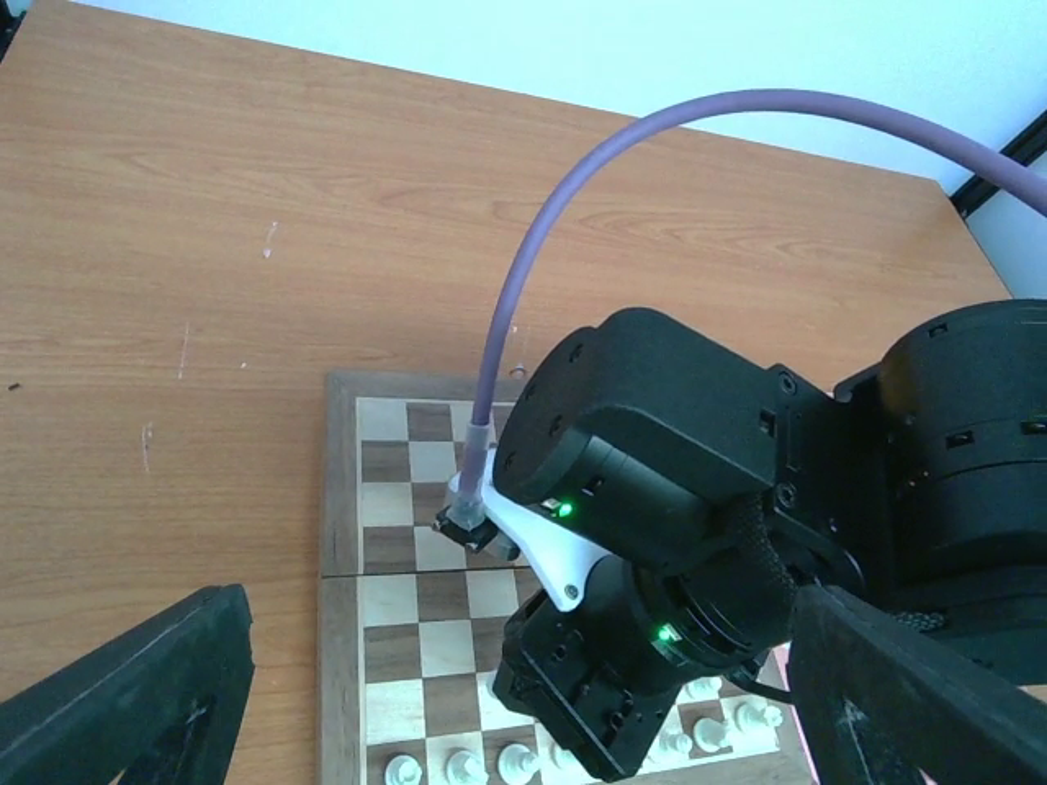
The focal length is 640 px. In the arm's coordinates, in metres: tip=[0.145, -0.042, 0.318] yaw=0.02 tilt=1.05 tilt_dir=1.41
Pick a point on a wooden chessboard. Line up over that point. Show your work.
Wooden chessboard: at (416, 609)
Spot straight below the gripper: (355, 759)
Offset right in the image ≈ 0.024 m
Offset up in the image ≈ 0.078 m
Image right, in the arm's axes = (cos(yaw), sin(yaw)) = (cos(0.02), sin(0.02)) = (1.000, 0.020)
Image up, in the arm's axes = (-sin(yaw), cos(yaw)) = (-0.020, 1.000)
Move = offset right × image right + offset up × image up = 0.024 × (1.000, 0.020) + 0.078 × (-0.020, 1.000) = (0.022, 0.078) m
New position = tip + move = (0.145, -0.042) + (0.022, 0.078) = (0.167, 0.036) m
Length of the move = √(0.022² + 0.078²) = 0.081 m
Lined up to begin with (within 0.02 m)? 0.081 ≥ 0.02, so no
